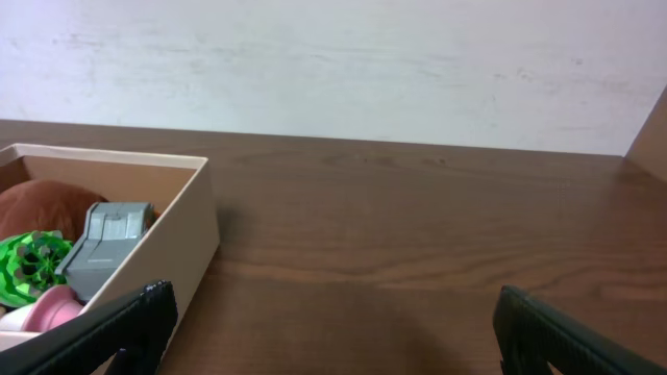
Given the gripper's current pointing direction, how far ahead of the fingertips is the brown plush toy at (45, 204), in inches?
around 6.6in
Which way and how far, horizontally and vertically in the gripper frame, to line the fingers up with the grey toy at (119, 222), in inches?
6.7in left, then 2.6in down
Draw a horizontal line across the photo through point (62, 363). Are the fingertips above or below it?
above
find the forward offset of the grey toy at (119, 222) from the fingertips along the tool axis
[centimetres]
around 16.0cm
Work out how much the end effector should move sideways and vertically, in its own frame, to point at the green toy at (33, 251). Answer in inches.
8.2in left, then 2.7in down
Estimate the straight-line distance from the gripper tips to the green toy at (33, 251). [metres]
around 0.250m
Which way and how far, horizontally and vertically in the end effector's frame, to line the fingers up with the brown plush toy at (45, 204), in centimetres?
23.2cm left, then 5.5cm down
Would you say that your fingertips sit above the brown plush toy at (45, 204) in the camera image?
no
